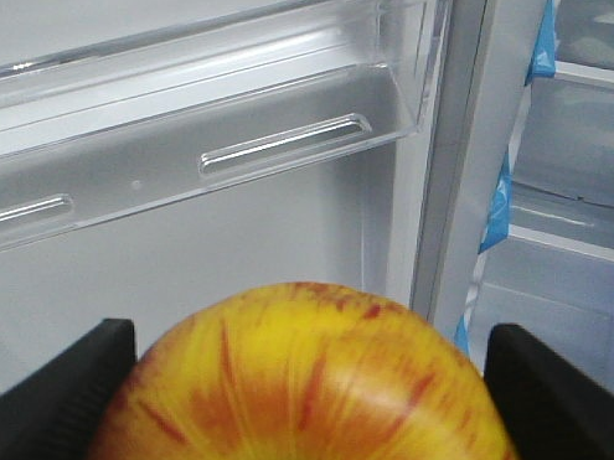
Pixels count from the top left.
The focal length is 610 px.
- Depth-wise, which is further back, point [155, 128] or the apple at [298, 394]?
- point [155, 128]
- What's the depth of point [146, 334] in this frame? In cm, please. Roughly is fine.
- about 49 centimetres
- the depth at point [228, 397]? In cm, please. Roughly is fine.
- about 9 centimetres
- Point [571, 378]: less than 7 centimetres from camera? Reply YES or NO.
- NO
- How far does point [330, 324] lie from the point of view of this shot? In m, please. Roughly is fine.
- about 0.10 metres
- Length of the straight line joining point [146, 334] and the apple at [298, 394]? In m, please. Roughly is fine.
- about 0.42 metres
